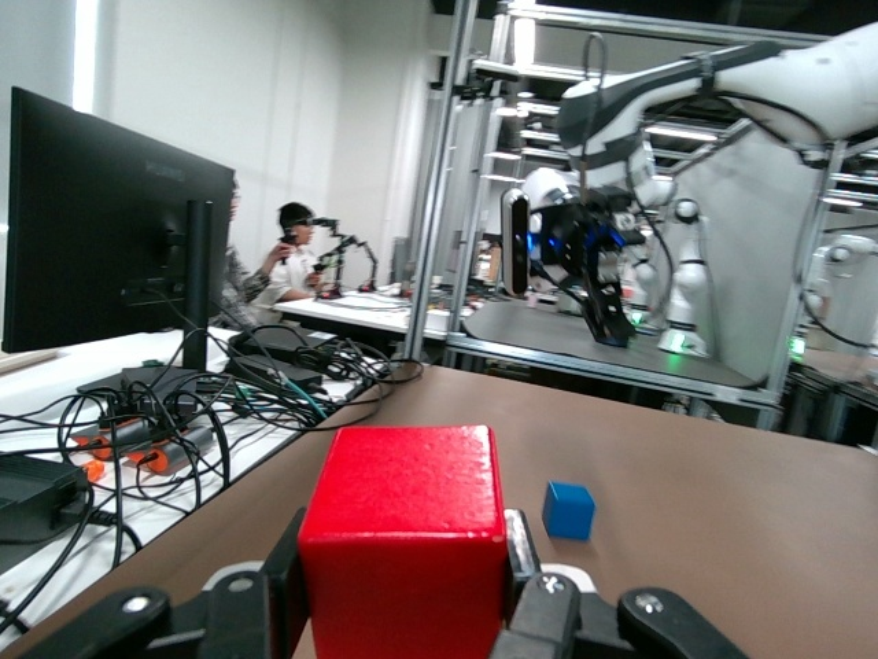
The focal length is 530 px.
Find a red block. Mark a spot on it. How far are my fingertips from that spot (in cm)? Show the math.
Where the fingertips would meet: at (410, 536), depth ≈ 16.4 cm
Red block: at (404, 529), depth ≈ 12.3 cm
Forward = object depth − fingertip depth = 12.3 − 16.4 = -4.1 cm
Right of the fingertips ≈ 0.1 cm
Down from the fingertips ≈ -1.7 cm
Straight-line distance = √(forward² + right² + down²) = √((-4.1)² + 0.1² + (-1.7)²) = 4.4 cm
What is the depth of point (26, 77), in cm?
215.9
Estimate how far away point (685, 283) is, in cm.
258.8
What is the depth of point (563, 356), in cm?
200.4
